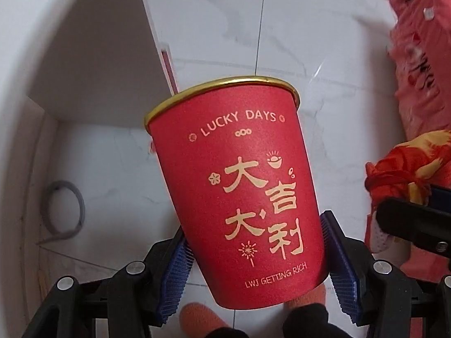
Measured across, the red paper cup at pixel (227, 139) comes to 2.1 inches.
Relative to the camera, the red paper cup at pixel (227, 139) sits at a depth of 3.2 inches.
